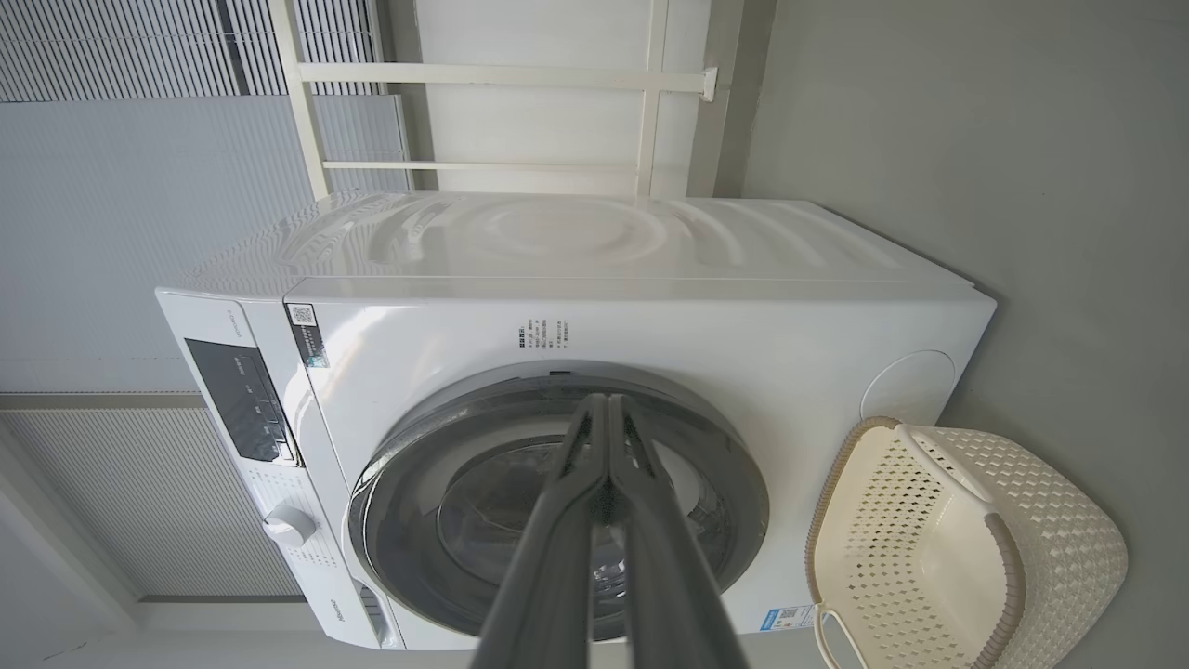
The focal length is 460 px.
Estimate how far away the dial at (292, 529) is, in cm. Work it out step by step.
Real size: about 5.0 cm
Opposite edges: (273, 510), (305, 542)
Size in the image = sqrt((305 - 273)^2 + (542 - 510)^2) = 45 px
Distance = focal length * real size / size in the image = 460 * 5.0 / 45 = 51.1 cm
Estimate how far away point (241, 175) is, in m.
1.137
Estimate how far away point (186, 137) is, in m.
1.088
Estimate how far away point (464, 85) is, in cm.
106.5
